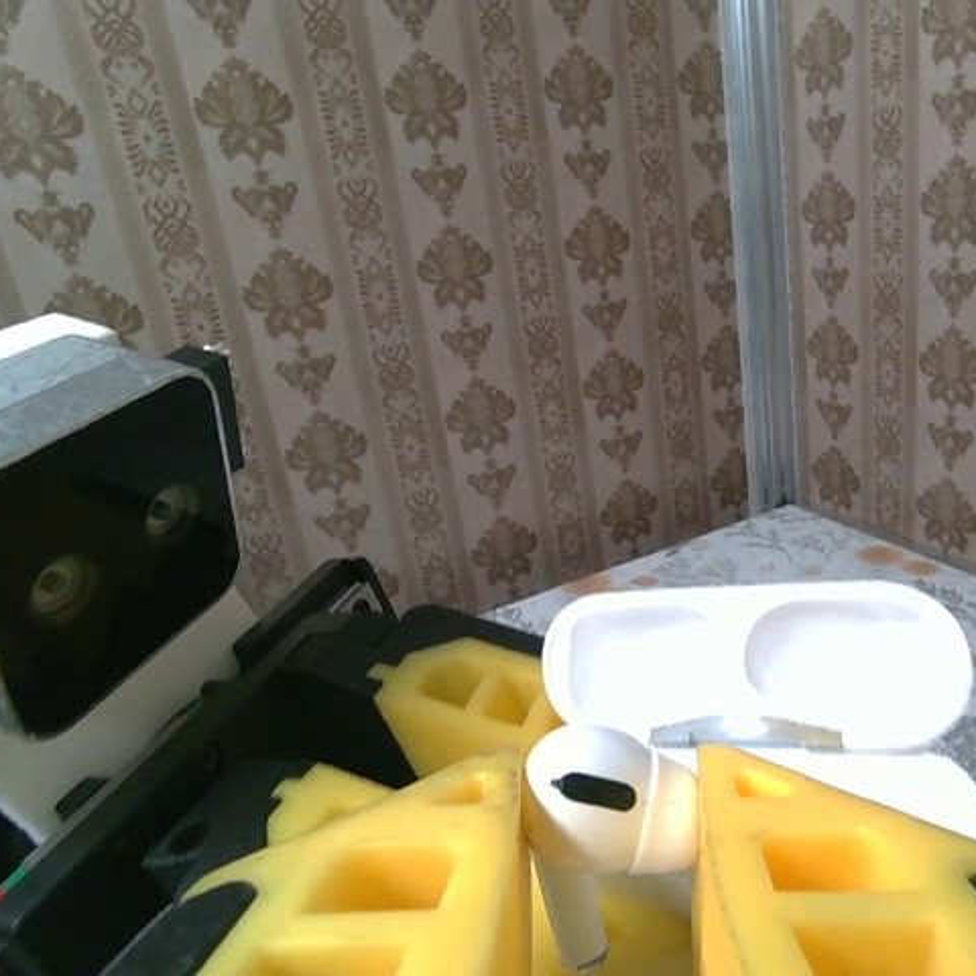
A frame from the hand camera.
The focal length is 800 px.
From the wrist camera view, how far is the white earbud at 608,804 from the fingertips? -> 1.4 centimeters.
